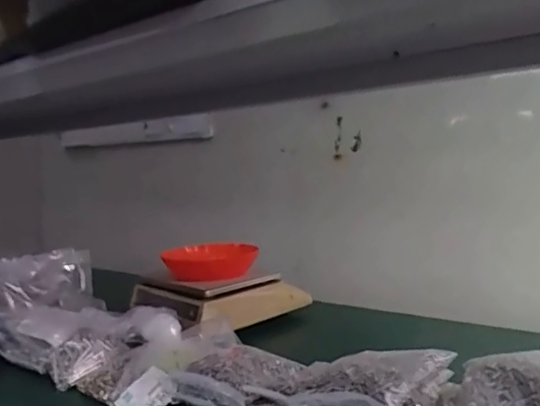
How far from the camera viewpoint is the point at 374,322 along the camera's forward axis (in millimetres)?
1172

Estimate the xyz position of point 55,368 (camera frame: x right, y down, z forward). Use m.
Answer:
(-0.363, 0.280, 0.875)

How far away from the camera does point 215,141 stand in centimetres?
265.4

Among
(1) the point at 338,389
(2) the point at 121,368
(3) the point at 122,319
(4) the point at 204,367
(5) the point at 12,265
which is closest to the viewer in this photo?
(1) the point at 338,389

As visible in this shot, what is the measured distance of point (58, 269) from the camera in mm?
1238

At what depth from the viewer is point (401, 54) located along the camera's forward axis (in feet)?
1.91

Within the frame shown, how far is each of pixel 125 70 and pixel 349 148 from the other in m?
1.70

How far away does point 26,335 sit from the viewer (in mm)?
936

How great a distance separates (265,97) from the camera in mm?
772

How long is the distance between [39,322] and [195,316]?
0.29 metres

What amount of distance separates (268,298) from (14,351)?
0.51 meters

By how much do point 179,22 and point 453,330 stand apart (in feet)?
3.00

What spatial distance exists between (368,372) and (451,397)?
106 mm

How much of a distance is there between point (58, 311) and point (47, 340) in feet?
0.26

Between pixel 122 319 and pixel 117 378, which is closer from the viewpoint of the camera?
pixel 117 378

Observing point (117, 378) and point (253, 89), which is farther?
point (117, 378)

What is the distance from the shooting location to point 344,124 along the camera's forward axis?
6.971 ft

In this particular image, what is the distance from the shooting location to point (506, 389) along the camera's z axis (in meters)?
0.55

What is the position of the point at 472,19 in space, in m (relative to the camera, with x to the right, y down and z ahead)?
(0.191, -0.173, 0.487)

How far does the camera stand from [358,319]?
1.18 m

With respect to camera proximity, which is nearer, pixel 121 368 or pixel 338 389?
pixel 338 389

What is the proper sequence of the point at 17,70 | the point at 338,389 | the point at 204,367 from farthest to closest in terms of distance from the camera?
the point at 204,367 → the point at 17,70 → the point at 338,389

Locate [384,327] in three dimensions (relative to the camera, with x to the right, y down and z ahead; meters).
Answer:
(0.258, 0.280, 1.163)
